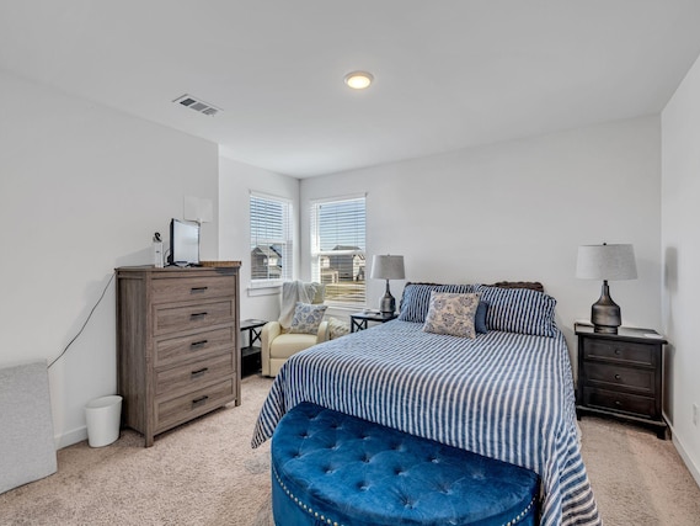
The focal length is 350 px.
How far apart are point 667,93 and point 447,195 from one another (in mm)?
1892

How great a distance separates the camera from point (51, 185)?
95.1 inches

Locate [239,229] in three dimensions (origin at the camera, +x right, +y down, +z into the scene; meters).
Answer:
(-1.32, -0.40, 4.17)

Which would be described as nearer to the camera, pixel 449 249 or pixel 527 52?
pixel 527 52

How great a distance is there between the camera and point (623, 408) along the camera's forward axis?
277 centimetres

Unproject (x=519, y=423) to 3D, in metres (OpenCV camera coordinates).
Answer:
(0.72, 0.68, 1.52)

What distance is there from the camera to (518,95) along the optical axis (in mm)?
2624

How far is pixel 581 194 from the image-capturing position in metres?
3.29

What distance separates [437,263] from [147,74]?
10.4ft

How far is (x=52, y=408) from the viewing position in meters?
2.38

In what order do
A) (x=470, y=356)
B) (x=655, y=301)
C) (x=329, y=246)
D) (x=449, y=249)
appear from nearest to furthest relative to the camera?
(x=470, y=356), (x=655, y=301), (x=449, y=249), (x=329, y=246)

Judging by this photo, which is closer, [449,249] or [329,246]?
[449,249]

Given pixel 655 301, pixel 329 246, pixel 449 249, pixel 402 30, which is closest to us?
pixel 402 30

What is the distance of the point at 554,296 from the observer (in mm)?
3399

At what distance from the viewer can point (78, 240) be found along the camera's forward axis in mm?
2556

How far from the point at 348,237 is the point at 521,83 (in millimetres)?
2753

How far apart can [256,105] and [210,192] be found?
1164 mm

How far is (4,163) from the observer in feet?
7.26

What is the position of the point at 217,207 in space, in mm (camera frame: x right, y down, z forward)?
(-1361, -566, 3574)

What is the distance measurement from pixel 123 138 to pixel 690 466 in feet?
14.9

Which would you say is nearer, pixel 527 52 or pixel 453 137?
pixel 527 52

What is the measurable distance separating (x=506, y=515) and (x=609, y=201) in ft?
9.69

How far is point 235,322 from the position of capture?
10.5 ft
